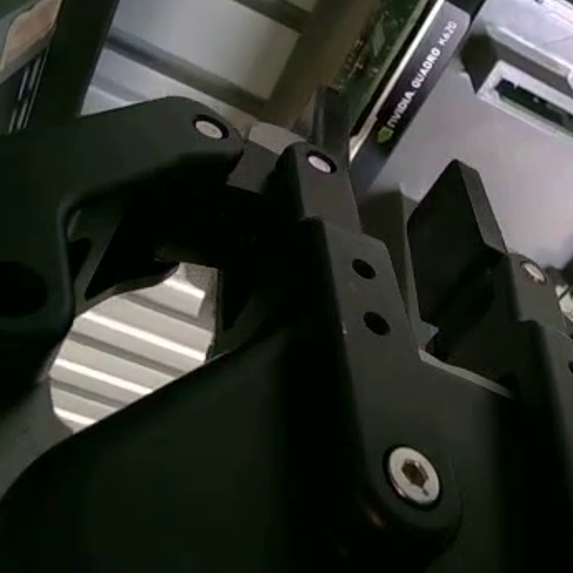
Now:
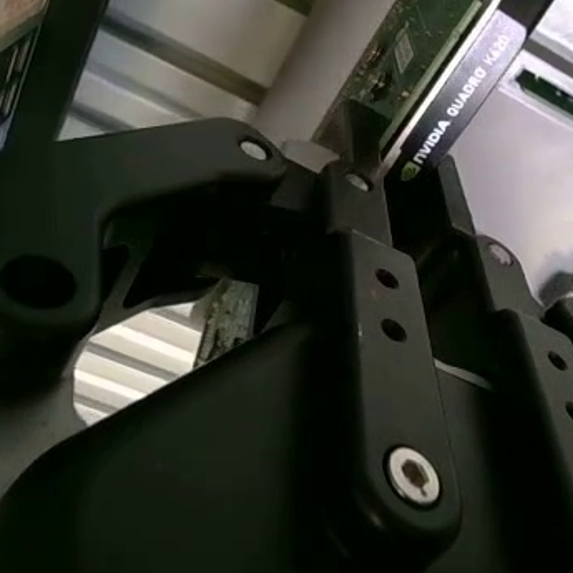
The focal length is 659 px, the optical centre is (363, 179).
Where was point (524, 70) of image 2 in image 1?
[502, 79]
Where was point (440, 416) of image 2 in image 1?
on the gripper
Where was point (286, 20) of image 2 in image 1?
[282, 37]
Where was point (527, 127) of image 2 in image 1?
[510, 130]
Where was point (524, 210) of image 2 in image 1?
[510, 209]
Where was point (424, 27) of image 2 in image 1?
moved
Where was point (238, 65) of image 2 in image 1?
[235, 79]
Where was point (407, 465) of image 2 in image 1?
on the gripper
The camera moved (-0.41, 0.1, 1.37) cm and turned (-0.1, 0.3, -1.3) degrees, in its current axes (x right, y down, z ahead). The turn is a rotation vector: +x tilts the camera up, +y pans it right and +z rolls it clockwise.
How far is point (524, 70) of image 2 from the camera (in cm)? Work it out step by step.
Match in image 1: (502, 79)
Lens distortion: small
With the camera's turn undone = (502, 79) rotated by (0.1, -0.3, 1.3) degrees = (501, 81)
Parallax in x = 501 - 524 = -23 px
Pixels from centre = 501 - 363 = 138 px
Depth = (focal length · move right - pixels from centre · move ahead) / parallax = (659 · (-0.41) - 138 · 1.37) / (-23) = (-270.19 - 189.06) / (-23) = -459.25 / (-23) = 20.0 cm
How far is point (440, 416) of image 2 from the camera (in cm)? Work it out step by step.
Match in image 1: it moves with the camera, so can't triangulate
Depth ≈ 7.1 cm
